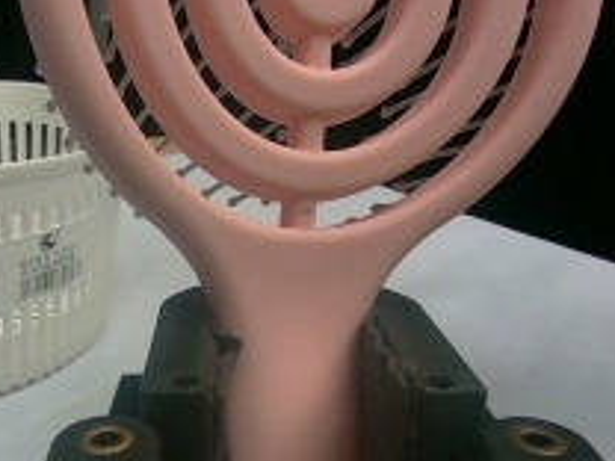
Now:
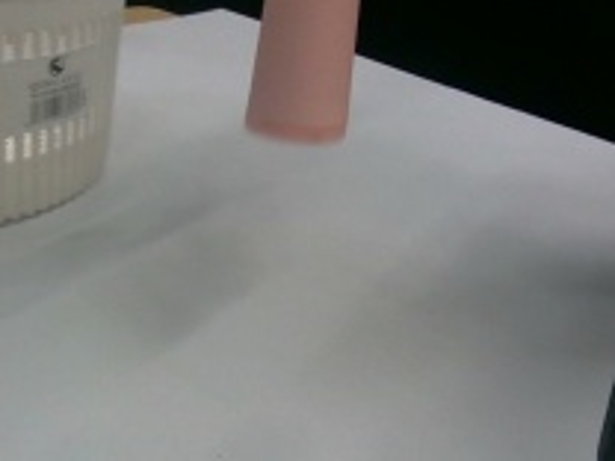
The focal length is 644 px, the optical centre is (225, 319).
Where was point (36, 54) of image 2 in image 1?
[26, 233]
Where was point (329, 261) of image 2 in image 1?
hidden
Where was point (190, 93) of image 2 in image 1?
hidden
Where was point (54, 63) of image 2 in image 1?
[46, 239]
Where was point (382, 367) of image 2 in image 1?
out of view
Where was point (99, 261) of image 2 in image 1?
hidden
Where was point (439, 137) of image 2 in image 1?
[456, 272]
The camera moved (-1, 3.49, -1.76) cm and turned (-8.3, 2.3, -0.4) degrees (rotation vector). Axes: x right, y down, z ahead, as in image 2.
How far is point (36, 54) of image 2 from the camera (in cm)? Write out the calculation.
Same point in image 1: (26, 233)
Lens distortion: small
With the camera's turn undone = (26, 233) rotated by (8.3, -2.3, 0.4) degrees = (-8, 132)
Parallax in y = 132 − 54 = 78 px
Pixels from centre = 132 − 319 = -187 px
Depth = (focal length × move down − pixels from centre × move ahead) ÷ parallax = (644 × 3.49 − (-187) × (-1.76)) ÷ 78 = (2247.56 − 329.12) ÷ 78 = 1918.44 ÷ 78 = 24.6 cm
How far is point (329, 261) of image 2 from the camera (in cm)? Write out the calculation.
Same point in image 1: hidden, so can't triangulate
Estimated depth ≈ 30.5 cm
